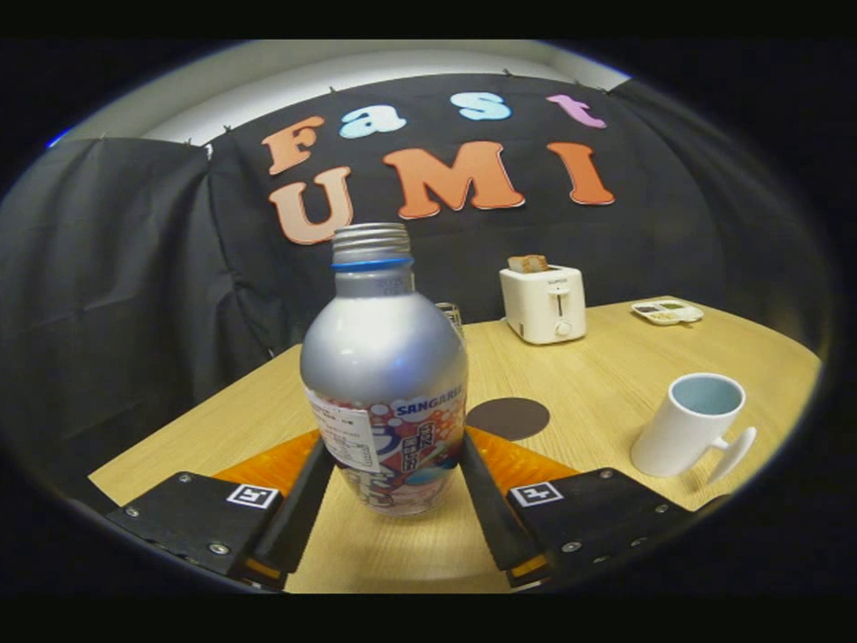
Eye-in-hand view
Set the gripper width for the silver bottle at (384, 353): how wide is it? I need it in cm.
5.7 cm, roughly.
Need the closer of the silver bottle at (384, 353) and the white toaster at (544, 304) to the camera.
The closer one is the silver bottle.
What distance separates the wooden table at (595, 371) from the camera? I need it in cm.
The depth is 35.9 cm.
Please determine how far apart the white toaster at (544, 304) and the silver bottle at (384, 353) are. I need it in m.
About 0.495 m apart.
